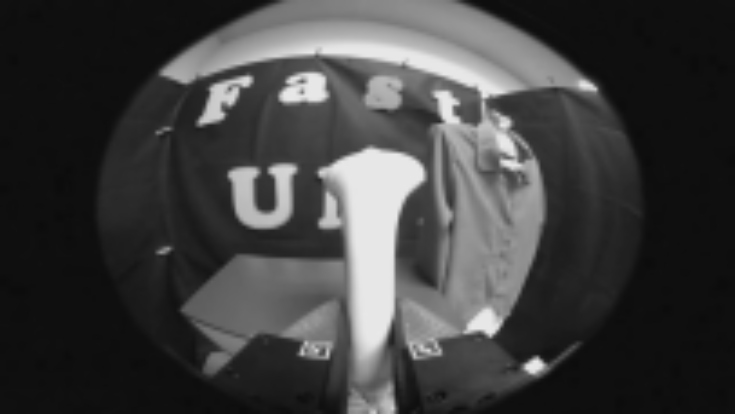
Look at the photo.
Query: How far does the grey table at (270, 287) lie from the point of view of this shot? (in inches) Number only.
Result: 12.7
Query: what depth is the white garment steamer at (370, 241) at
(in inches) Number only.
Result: 4.5
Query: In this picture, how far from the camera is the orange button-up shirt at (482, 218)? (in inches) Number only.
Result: 14.4
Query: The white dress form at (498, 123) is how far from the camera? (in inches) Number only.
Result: 13.6
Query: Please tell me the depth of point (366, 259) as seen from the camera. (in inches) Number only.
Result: 4.4
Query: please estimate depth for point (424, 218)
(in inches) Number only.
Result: 15.5
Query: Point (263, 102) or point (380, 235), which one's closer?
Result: point (380, 235)
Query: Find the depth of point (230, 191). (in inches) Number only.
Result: 25.3
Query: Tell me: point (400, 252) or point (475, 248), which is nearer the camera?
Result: point (475, 248)
